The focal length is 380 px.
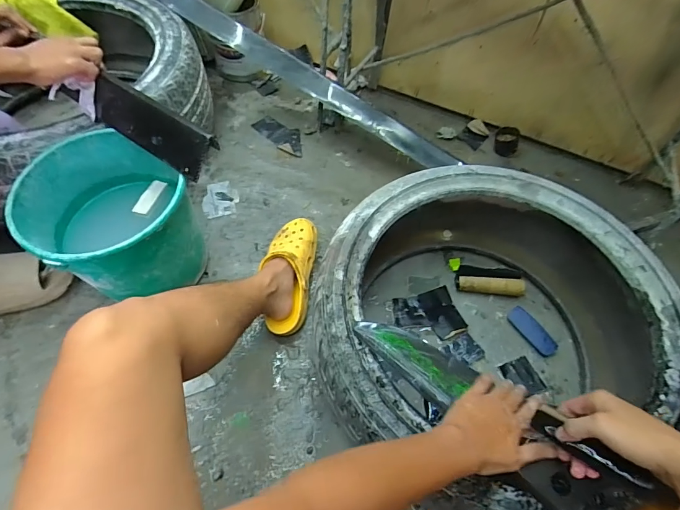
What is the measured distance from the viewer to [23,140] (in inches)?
27.87

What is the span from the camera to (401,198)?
69.5 cm

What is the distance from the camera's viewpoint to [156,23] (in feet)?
3.064

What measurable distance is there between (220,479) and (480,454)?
456mm

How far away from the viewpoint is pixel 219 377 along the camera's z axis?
0.741m

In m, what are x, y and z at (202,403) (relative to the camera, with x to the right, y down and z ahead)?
(-0.256, 0.275, 0.713)

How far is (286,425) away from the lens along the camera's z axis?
0.702 m

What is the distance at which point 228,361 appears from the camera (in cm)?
75.7

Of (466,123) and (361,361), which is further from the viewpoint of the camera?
(466,123)

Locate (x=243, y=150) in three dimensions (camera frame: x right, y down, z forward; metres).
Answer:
(-0.262, -0.286, 1.047)

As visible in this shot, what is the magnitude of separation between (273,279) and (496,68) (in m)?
0.812

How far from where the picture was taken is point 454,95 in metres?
1.097

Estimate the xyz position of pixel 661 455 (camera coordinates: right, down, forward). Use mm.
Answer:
(278, 173, 332)

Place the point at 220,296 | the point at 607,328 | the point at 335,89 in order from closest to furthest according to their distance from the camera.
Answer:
the point at 220,296 < the point at 607,328 < the point at 335,89

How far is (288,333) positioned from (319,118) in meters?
0.636

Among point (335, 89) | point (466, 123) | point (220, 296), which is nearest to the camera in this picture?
point (220, 296)

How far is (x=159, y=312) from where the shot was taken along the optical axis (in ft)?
1.397

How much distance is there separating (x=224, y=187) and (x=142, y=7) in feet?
1.600

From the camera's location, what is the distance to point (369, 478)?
32.9cm

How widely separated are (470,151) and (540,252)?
0.312 m

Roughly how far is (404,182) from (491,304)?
0.347 metres

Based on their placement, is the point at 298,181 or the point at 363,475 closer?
the point at 363,475

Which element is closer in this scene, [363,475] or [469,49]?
[363,475]
